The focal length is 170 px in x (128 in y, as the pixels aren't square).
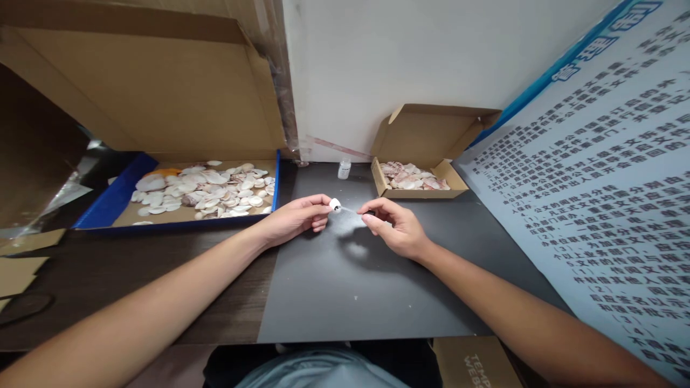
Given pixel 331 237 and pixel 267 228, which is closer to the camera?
pixel 267 228

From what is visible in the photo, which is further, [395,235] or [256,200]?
[256,200]

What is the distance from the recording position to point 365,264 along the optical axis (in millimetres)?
257

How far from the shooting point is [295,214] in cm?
22.8

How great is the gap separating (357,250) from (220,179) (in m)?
0.307

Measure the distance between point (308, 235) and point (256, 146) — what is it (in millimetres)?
267

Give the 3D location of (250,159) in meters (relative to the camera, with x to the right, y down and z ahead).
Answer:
(-0.203, -0.097, 0.383)

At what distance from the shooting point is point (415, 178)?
38.4 cm

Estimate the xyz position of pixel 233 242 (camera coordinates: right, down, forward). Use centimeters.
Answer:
(-13.3, 8.3, 21.2)

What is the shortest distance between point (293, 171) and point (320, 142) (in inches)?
4.25

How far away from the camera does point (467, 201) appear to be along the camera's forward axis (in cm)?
37.9

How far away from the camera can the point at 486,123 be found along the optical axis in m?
0.301

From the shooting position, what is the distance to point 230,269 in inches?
8.14

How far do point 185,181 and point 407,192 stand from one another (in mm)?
433

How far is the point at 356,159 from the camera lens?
0.405 metres

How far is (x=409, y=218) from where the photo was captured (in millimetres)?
217

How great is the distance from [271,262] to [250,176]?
0.214m

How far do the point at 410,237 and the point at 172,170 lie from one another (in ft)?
1.533

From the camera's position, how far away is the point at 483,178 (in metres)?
0.373

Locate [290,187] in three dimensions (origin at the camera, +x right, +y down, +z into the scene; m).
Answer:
(-0.105, -0.013, 0.358)
